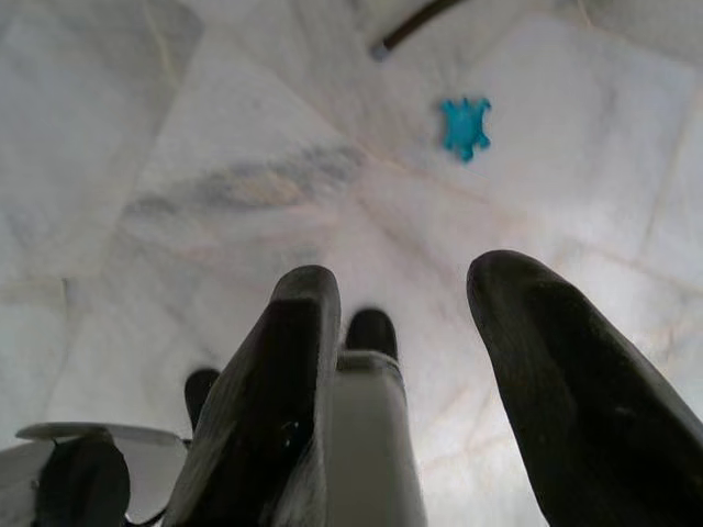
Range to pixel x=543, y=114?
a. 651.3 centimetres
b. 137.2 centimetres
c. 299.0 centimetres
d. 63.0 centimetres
d.
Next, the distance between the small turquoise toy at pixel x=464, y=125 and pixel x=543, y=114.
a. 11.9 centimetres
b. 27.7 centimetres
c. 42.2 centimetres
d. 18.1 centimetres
a.
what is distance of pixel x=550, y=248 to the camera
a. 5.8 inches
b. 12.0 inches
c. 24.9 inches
c.
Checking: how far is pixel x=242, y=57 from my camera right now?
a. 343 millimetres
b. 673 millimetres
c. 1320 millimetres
b.
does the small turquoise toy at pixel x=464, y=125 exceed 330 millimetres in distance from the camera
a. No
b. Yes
b.
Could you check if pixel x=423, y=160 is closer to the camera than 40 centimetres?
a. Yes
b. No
b.
